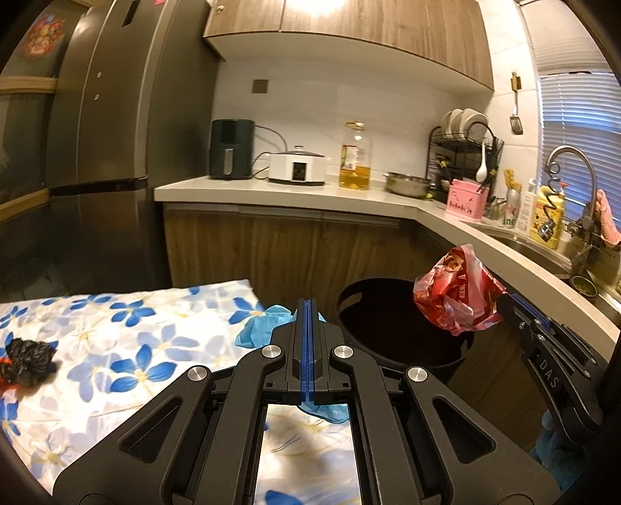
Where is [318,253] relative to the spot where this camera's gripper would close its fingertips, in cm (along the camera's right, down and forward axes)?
(3.9, -1.2, 73.6)

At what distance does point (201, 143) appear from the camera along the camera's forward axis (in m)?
1.093

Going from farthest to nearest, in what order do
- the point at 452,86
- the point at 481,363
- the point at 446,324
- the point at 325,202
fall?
1. the point at 452,86
2. the point at 325,202
3. the point at 481,363
4. the point at 446,324

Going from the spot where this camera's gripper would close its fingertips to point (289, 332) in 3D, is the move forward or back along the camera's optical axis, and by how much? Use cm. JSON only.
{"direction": "back", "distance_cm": 3.0}

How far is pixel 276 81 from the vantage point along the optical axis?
1.105 metres

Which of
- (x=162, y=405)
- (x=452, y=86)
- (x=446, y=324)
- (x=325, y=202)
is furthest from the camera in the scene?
(x=452, y=86)

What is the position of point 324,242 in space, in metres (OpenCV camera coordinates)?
(0.059, -0.016, 0.853)

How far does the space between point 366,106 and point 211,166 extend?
0.925m

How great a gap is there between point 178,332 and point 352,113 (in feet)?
4.366

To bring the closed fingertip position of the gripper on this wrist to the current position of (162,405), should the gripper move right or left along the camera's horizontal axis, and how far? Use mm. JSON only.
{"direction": "left", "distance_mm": 44}

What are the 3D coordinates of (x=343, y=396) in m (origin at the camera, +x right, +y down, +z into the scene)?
(0.012, 0.051, 0.069)

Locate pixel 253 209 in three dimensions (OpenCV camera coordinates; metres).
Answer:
(-0.192, -0.132, 0.804)

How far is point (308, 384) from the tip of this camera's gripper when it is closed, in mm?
60

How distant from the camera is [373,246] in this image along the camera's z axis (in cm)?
86.4

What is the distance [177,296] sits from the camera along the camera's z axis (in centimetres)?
43.3

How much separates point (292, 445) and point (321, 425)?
0.047 meters

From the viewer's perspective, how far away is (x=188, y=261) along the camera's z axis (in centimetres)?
86.6

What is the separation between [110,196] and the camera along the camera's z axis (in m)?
0.621

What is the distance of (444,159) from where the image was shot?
3.780 ft

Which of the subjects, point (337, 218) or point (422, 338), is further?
point (337, 218)

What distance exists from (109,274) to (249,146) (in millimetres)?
895

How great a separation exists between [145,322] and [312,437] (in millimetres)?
321

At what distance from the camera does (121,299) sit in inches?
14.23

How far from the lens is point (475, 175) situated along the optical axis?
0.916m

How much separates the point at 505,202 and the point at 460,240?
0.646m

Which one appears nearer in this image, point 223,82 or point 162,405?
point 162,405

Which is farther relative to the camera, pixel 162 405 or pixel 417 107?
pixel 417 107
